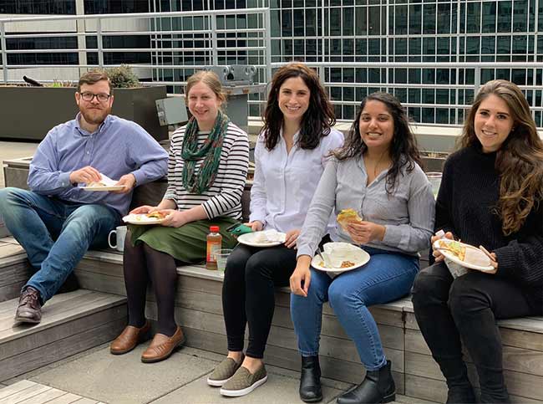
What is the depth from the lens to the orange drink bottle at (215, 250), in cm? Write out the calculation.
Opposite edges: (214, 224), (213, 269)
Physical size parallel to the image plane ≈ 21.6 cm
Apparent size = sqrt((214 - 213)^2 + (269 - 224)^2) = 45 px
Focal length ≈ 800 px
Depth = focal length * physical size / apparent size = 800 * 21.6 / 45 = 384.0 cm
